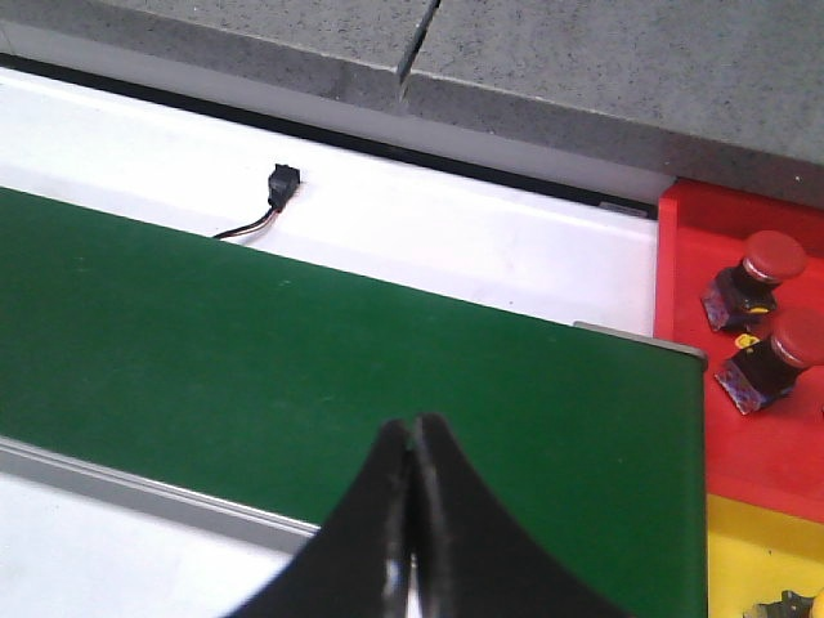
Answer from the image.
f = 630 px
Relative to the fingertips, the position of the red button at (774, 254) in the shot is higher.
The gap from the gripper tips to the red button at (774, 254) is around 36.0 cm.
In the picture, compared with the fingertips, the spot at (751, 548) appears lower.
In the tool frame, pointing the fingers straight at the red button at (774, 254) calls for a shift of 22.6 cm right and 4.4 cm down.
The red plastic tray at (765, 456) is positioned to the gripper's right.
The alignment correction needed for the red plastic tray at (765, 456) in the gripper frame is 21.8 cm right and 16.0 cm down.
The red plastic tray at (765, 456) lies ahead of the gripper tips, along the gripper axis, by 23.1 cm.
